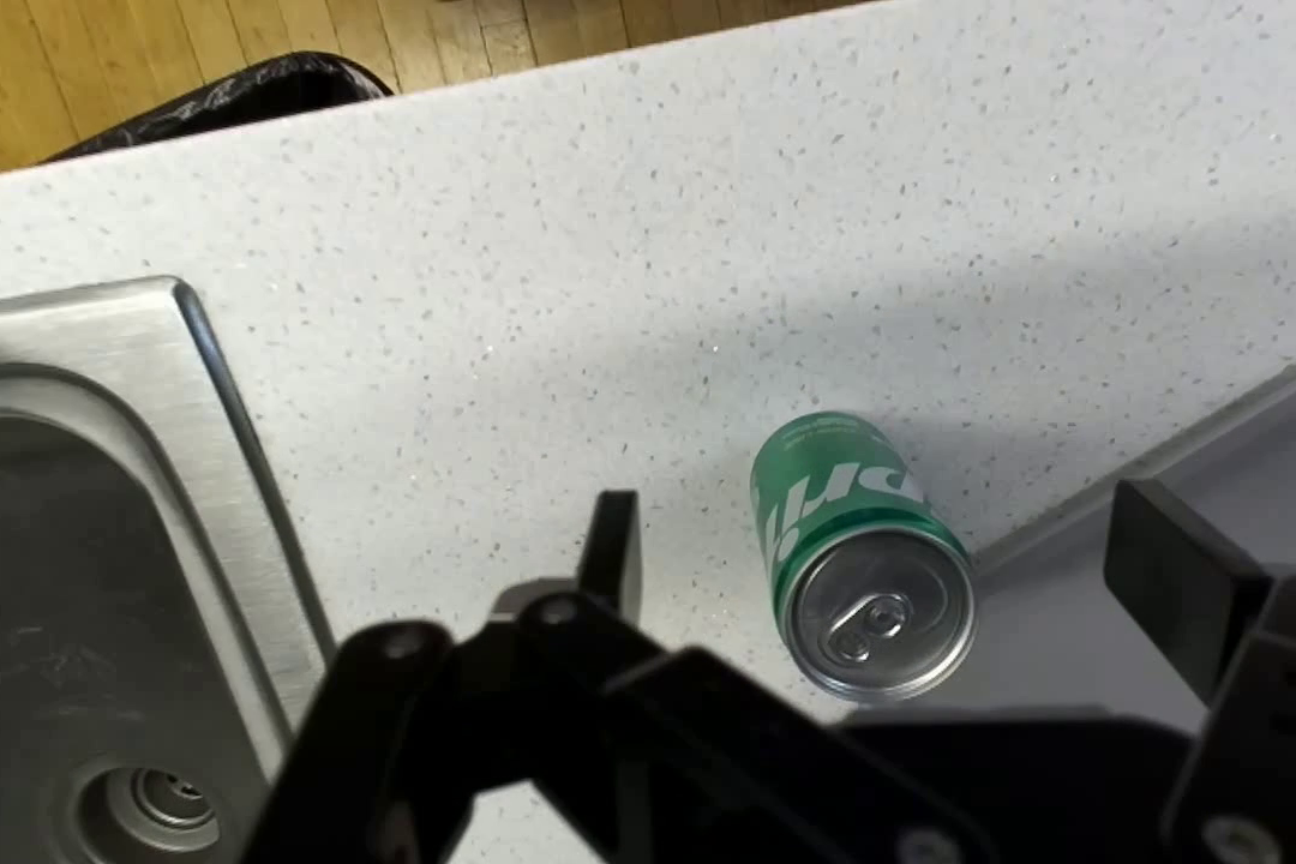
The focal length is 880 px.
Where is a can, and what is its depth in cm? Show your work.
Pixel: (870, 571)
Edges: (768, 574), (953, 536)
Size in the image = sqrt((953 - 768)**2 + (574 - 536)**2) = 189 px
Physical size ~ 5.3 cm
Depth = focal length * physical size / size in the image = 880 * 5.3 / 189 = 24.7 cm
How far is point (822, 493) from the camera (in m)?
0.267
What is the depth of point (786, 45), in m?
0.292
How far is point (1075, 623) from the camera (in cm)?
35.9
